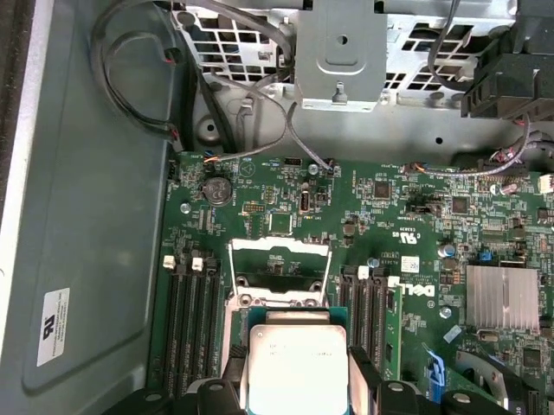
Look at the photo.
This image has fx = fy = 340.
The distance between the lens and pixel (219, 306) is 248 mm.
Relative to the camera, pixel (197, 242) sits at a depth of 256 mm.
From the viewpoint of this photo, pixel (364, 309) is 242 mm away.
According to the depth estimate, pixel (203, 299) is 248 mm from the camera.
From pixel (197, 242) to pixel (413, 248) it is 159 mm.
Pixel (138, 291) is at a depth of 229 mm.
